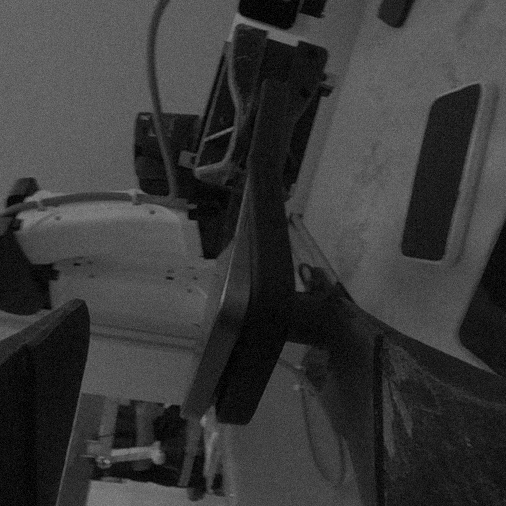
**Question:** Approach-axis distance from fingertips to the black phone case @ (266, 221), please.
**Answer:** About 1.4 cm.

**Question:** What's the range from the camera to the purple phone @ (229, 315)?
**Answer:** About 12.7 cm.

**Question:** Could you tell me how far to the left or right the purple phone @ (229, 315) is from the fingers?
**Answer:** 0.6 cm right.

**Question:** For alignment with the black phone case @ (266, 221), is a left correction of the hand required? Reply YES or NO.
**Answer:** NO.

